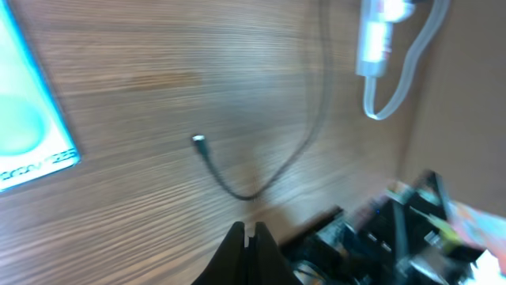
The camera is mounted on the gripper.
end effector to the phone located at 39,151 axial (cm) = 12.6
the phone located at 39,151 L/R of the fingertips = left
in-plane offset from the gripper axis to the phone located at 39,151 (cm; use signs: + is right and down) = [-18.8, 3.3]
